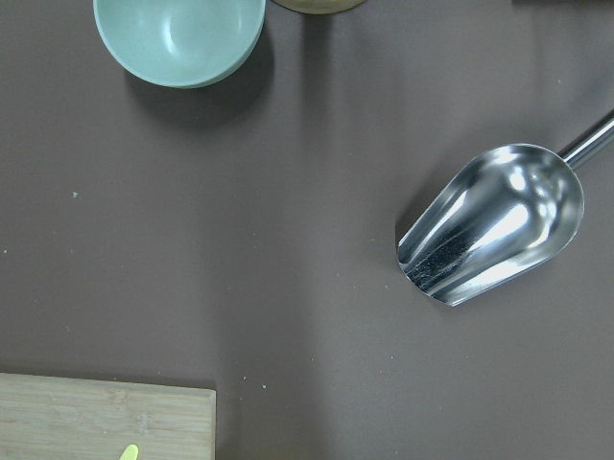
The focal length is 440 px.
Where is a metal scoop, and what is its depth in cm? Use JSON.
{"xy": [510, 210], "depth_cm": 34.7}
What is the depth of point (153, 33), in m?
0.371
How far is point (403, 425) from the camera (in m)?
0.387
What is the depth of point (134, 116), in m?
0.394
